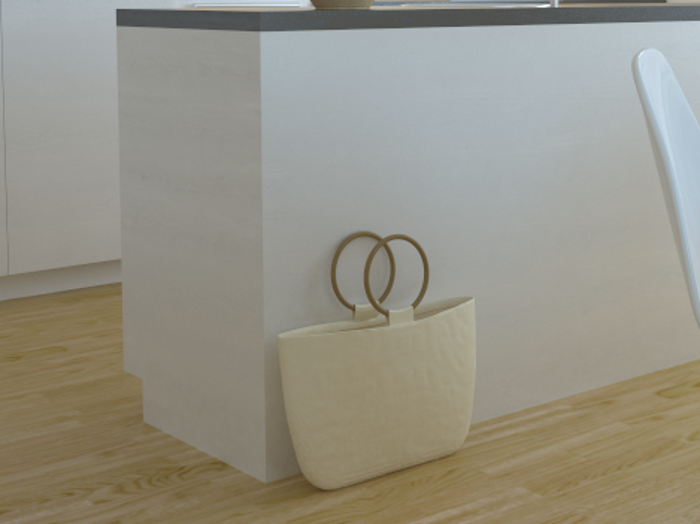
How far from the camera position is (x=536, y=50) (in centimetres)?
303

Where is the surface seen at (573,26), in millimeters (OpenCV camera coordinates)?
(534, -561, 3093)

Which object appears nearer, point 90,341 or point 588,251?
point 588,251

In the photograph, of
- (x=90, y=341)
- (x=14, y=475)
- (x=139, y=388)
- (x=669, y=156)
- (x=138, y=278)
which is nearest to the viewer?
(x=669, y=156)

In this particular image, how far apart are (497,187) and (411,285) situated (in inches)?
12.7

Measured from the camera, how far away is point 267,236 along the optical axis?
2.66 metres

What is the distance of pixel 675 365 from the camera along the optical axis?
3511 mm

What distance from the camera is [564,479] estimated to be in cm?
273

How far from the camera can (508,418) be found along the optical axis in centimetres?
311

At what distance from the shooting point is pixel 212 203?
2788 mm

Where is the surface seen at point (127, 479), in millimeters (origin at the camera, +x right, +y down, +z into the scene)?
(-449, 437, 2787)

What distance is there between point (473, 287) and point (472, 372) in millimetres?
225

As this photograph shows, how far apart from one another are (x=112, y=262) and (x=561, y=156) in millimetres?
1973

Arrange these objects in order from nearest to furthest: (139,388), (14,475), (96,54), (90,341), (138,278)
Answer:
(14,475) → (138,278) → (139,388) → (90,341) → (96,54)

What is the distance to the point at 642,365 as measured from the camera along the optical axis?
343cm

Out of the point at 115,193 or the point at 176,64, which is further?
the point at 115,193

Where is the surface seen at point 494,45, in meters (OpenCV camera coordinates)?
(0.33, -0.49, 2.95)

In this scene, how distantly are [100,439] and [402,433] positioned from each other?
713mm

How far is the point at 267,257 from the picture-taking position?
2.67 m

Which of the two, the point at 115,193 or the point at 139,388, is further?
the point at 115,193

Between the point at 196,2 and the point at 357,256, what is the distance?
202cm

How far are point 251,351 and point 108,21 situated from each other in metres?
1.95

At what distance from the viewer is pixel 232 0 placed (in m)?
4.61
